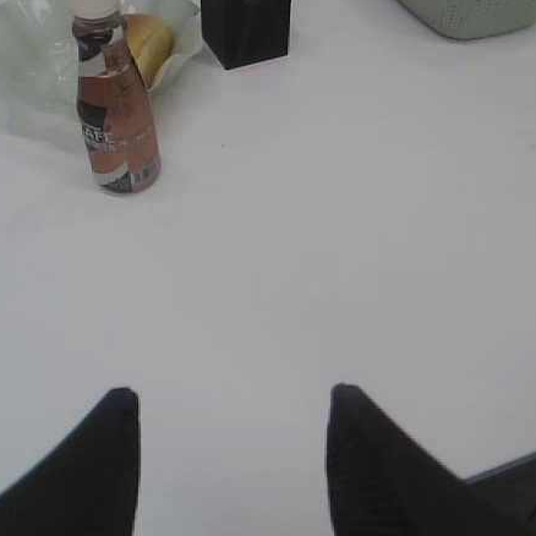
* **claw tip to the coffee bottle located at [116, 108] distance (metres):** 0.365
